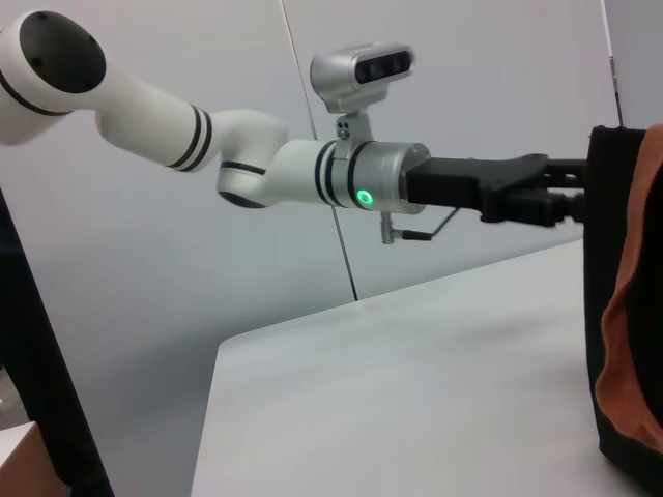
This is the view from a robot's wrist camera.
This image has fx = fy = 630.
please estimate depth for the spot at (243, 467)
52.6 centimetres, roughly.
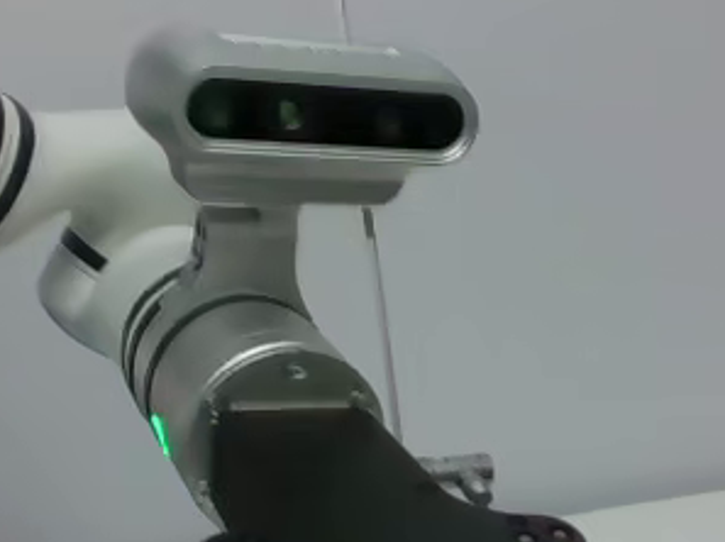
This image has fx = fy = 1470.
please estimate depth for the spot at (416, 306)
81.0 centimetres, roughly.
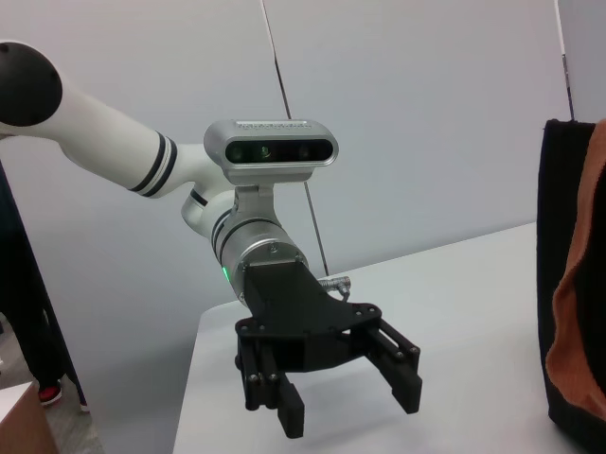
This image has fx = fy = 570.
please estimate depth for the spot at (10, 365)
253.8 centimetres, roughly.
